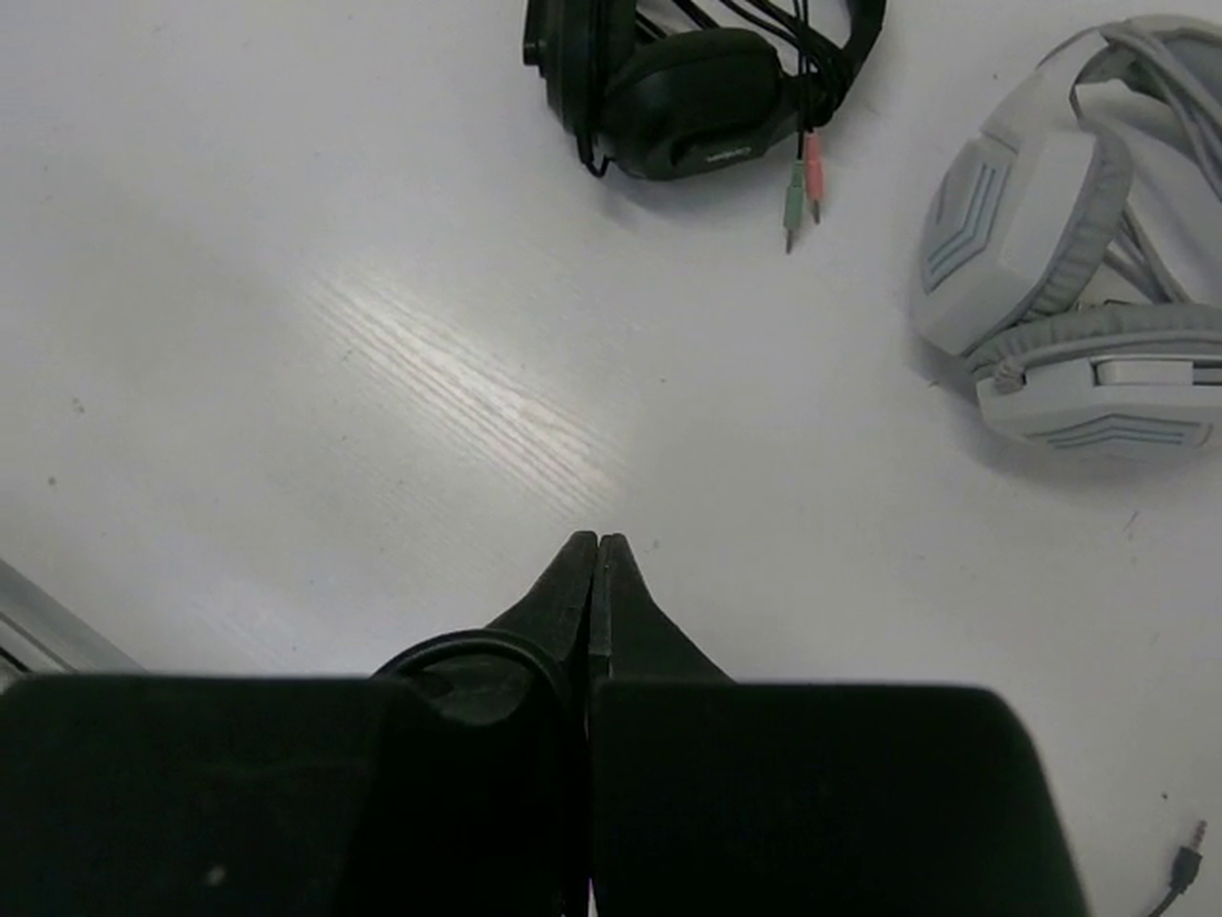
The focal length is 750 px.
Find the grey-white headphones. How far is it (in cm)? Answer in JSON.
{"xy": [1028, 214], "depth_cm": 29.1}
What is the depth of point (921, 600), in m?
0.361
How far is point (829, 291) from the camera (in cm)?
38.1
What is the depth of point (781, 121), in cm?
34.8
